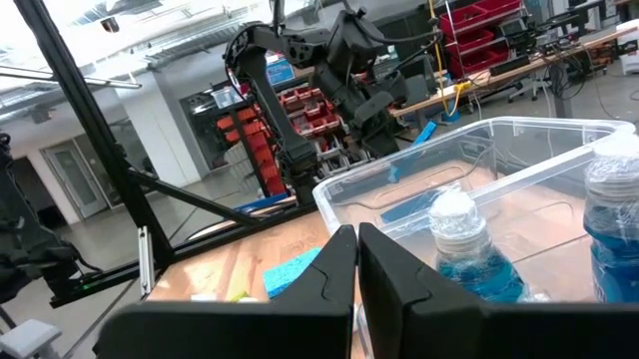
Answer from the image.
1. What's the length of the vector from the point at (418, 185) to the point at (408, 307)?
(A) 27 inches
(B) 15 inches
(B) 15 inches
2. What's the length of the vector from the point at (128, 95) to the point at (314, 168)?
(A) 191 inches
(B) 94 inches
(A) 191 inches
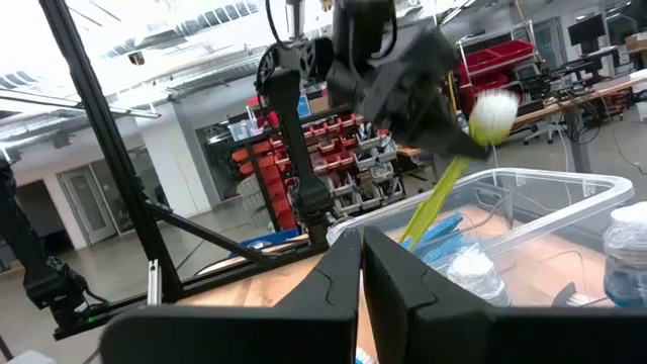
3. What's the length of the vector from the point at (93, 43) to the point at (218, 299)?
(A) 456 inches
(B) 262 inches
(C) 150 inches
(C) 150 inches
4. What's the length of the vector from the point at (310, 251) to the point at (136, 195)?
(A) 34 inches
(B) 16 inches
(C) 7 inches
(B) 16 inches
